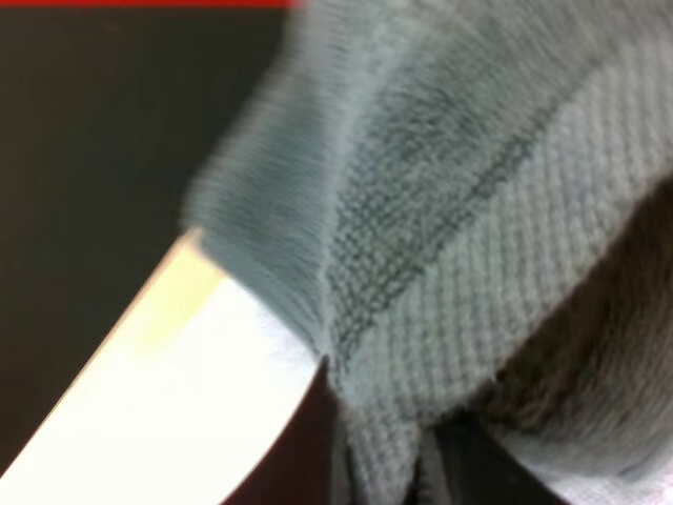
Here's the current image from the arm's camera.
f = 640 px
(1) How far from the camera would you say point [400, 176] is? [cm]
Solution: 11.9 cm
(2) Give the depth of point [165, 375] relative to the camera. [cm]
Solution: 29.8 cm
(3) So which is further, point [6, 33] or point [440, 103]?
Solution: Point [6, 33]
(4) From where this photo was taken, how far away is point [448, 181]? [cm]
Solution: 11.4 cm
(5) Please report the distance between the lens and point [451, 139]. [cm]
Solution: 11.7 cm
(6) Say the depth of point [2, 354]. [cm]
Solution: 39.2 cm
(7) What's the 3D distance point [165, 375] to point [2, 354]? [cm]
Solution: 15.6 cm
